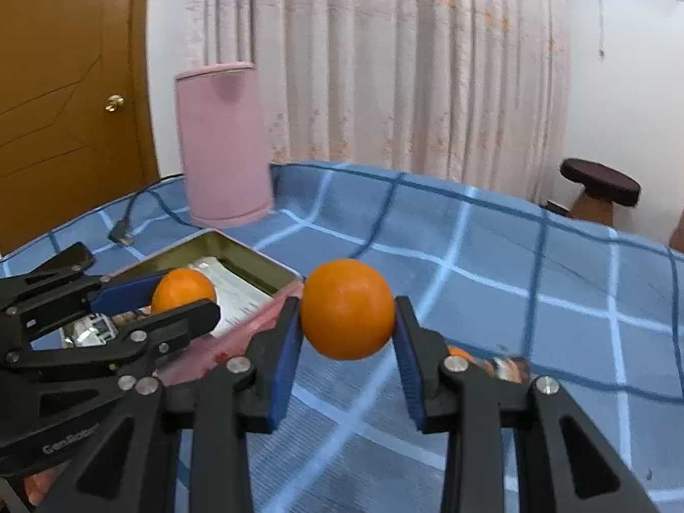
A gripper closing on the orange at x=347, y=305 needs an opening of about 3.3 centimetres.
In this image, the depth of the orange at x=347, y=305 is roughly 10.2 centimetres.
